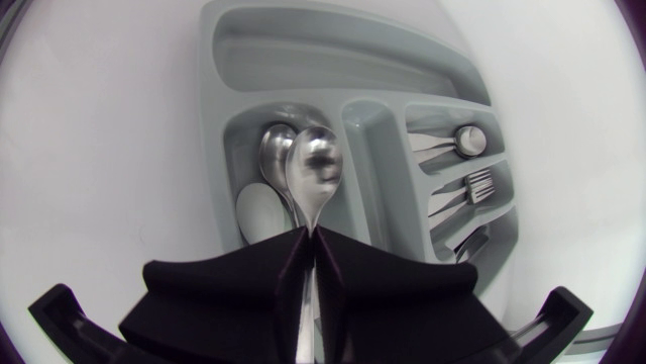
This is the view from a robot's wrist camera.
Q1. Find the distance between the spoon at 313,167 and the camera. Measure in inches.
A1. 4.0

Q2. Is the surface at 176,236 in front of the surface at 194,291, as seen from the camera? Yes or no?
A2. No.

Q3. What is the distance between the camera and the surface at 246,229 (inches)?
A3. 4.7

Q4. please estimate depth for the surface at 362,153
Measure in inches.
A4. 6.5

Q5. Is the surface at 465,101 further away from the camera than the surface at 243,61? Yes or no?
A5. Yes.

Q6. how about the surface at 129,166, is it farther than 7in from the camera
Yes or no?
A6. No.

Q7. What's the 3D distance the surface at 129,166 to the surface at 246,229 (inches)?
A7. 3.2

